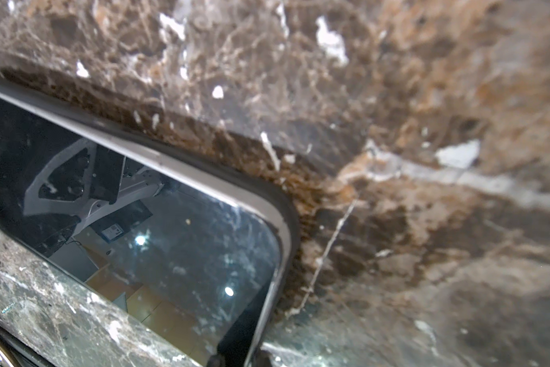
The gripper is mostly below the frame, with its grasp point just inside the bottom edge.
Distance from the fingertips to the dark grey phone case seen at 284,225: 5.4 centimetres.
